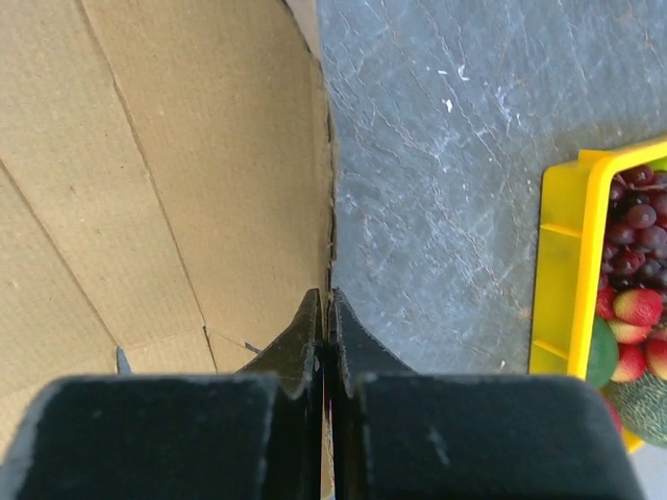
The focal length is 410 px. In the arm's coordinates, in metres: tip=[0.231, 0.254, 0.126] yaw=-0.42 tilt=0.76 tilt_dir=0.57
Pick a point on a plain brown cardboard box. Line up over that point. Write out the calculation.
Plain brown cardboard box: at (168, 151)
Where the gripper would land: (243, 240)
Offset right in the image ~ -0.036 m
Offset up in the image ~ 0.051 m
Image right, in the arm's axes = (cos(yaw), sin(yaw)) = (cos(-0.42), sin(-0.42)) = (0.913, -0.408)
Image up, in the arm's axes = (-sin(yaw), cos(yaw)) = (0.408, 0.913)
Move = offset right * image right + offset up * image up = -0.036 * (0.913, -0.408) + 0.051 * (0.408, 0.913) = (-0.012, 0.061) m
Target = tip + move = (0.231, 0.254) + (-0.012, 0.061) = (0.219, 0.315) m
Length of the move = sqrt((-0.012)**2 + 0.061**2) = 0.062 m
Lined up before the move (within 0.02 m)? 0.062 >= 0.02, so no
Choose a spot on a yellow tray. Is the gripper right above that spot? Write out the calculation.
Yellow tray: at (575, 186)
Where the gripper would land: (243, 240)
Offset right in the image ~ 0.270 m
Offset up in the image ~ 0.019 m
Image right, in the arm's axes = (cos(yaw), sin(yaw)) = (cos(-0.42), sin(-0.42)) = (0.913, -0.408)
Image up, in the arm's axes = (-sin(yaw), cos(yaw)) = (0.408, 0.913)
Move = offset right * image right + offset up * image up = 0.270 * (0.913, -0.408) + 0.019 * (0.408, 0.913) = (0.254, -0.093) m
Target = tip + move = (0.231, 0.254) + (0.254, -0.093) = (0.485, 0.161) m
Length of the move = sqrt(0.254**2 + (-0.093)**2) = 0.270 m
Lined up (within 0.02 m)? 0.270 >= 0.02, so no
